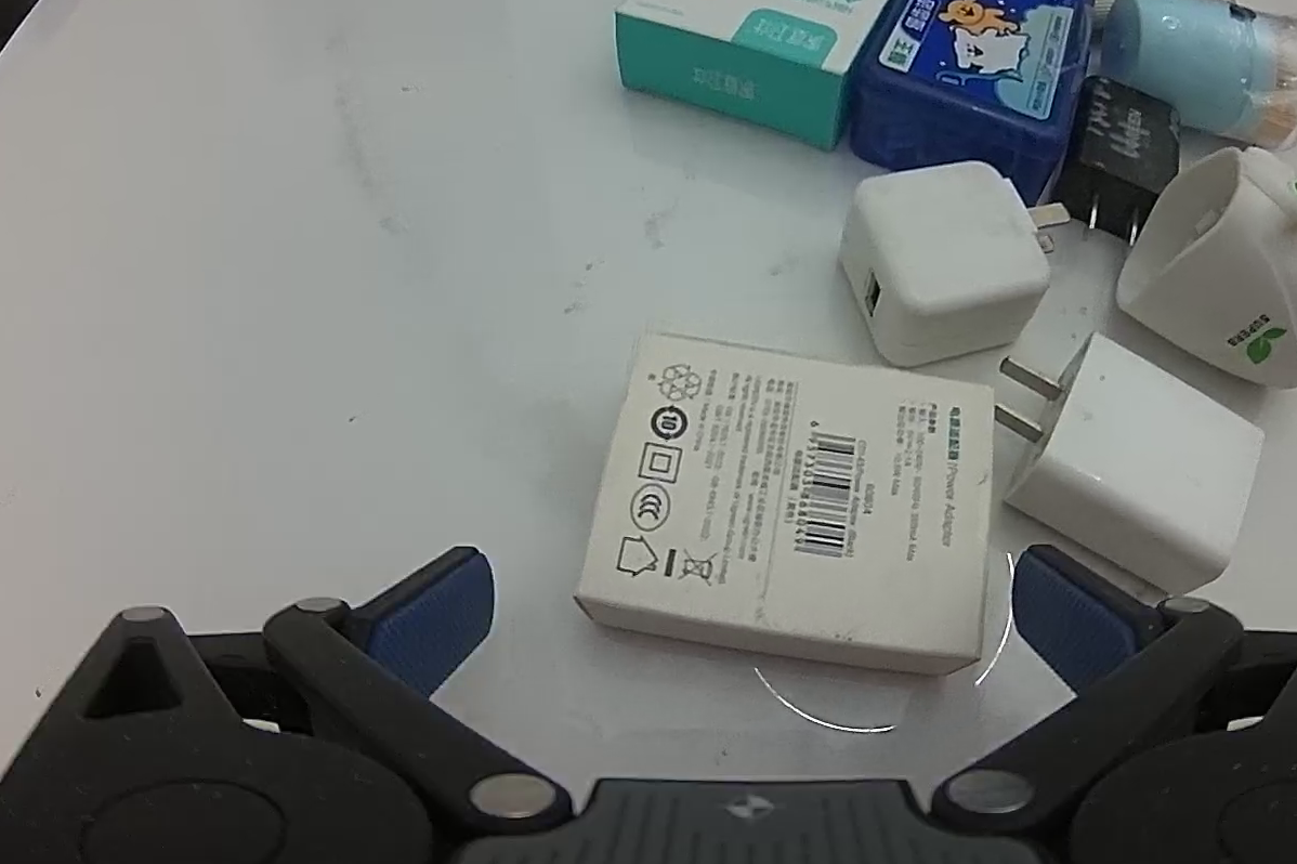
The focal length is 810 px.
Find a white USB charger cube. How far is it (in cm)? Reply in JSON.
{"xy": [939, 265], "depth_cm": 17.8}
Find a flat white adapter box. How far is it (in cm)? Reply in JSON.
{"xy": [793, 498], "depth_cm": 15.3}
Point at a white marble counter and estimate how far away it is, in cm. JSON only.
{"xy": [273, 173], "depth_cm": 21.9}
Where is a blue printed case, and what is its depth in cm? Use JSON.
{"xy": [977, 65], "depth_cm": 20.2}
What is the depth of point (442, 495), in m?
0.176
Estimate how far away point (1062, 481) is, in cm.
15.9
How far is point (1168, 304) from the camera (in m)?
0.179
